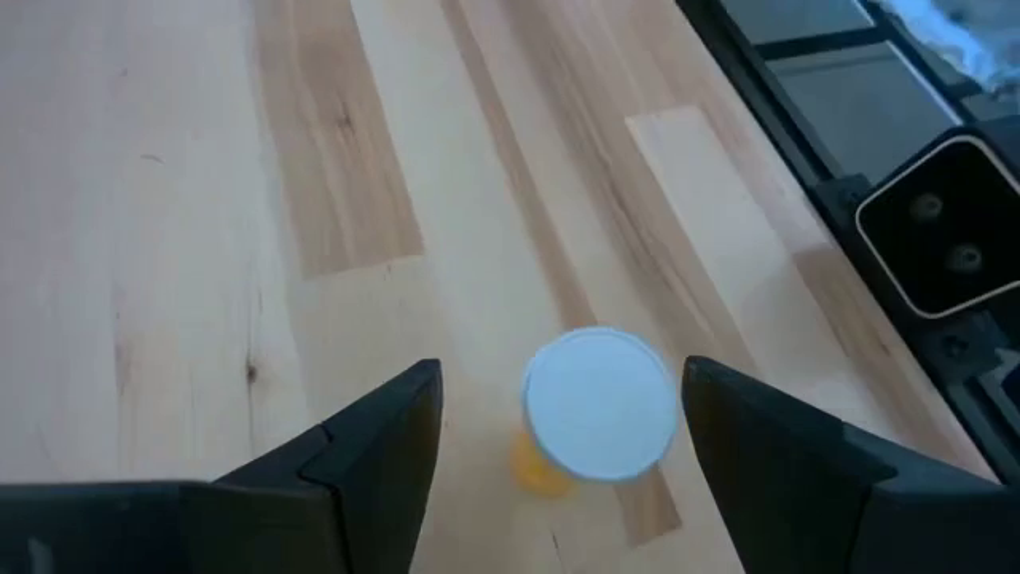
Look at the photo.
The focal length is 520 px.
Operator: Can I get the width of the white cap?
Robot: 26 mm
